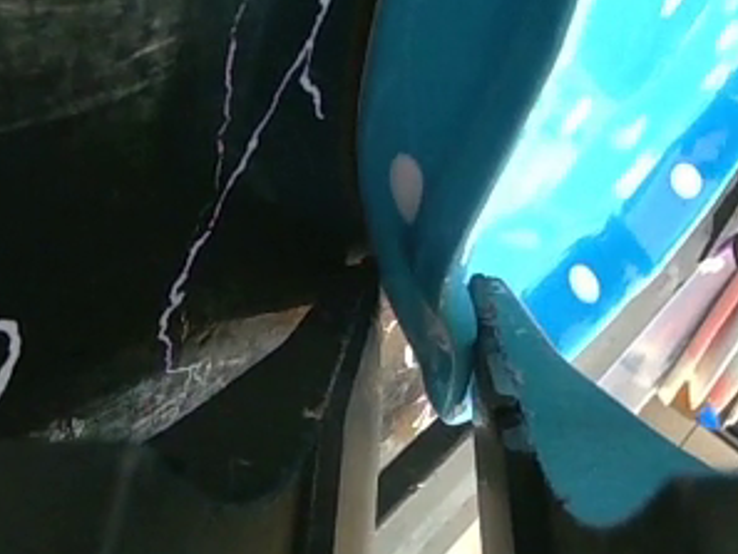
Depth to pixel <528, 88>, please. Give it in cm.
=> Close to 9.4 cm.
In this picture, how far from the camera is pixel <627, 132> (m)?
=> I'd estimate 0.186 m.
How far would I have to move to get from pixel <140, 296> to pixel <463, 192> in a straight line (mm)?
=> About 37 mm, straight-line.
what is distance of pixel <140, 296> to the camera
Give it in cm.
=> That's 10.7 cm.
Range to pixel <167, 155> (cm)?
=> Estimated at 9.4 cm.
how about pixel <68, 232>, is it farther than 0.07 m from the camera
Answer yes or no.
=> yes
